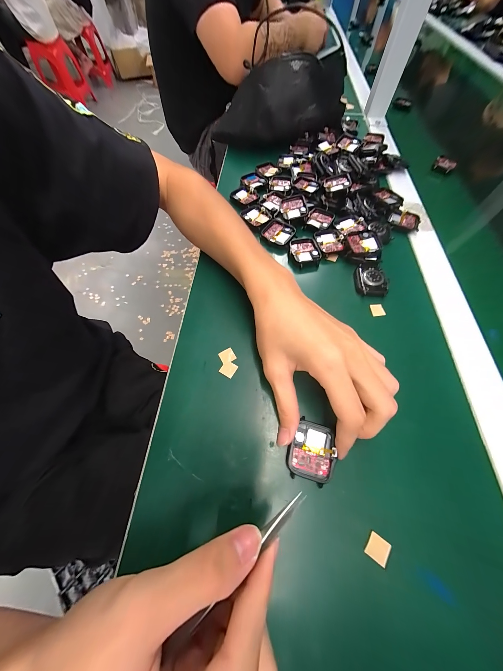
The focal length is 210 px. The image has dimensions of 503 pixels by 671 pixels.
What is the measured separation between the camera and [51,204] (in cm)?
20.6

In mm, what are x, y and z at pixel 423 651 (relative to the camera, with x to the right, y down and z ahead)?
(129, 238, 161)

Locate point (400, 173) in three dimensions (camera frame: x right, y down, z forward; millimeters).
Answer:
(260, -281, 373)

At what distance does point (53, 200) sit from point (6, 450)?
0.908 ft

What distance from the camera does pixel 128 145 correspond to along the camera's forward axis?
0.244 meters

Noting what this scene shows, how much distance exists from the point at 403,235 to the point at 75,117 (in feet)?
1.311

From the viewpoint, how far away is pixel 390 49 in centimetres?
41.2

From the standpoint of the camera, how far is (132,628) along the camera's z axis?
0.319 feet

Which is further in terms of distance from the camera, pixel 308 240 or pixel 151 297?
pixel 151 297

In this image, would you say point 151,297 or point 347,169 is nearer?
point 347,169

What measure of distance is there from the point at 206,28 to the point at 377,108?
485 mm

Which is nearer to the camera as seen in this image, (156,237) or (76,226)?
(76,226)

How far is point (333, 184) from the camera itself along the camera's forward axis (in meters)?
0.327

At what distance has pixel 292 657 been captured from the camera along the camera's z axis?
165 mm

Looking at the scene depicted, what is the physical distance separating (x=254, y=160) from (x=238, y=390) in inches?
19.05

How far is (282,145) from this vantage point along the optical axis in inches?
15.78

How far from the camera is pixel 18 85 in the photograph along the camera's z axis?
15.7 centimetres

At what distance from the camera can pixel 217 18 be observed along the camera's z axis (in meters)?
0.506

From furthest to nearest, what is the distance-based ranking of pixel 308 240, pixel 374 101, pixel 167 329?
pixel 167 329 → pixel 374 101 → pixel 308 240

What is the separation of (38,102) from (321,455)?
36.8 centimetres

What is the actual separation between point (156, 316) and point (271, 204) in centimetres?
95.2

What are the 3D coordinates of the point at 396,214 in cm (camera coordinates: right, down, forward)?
(21.7, -18.2, 32.1)

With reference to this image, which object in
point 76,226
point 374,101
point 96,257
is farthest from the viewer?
point 96,257
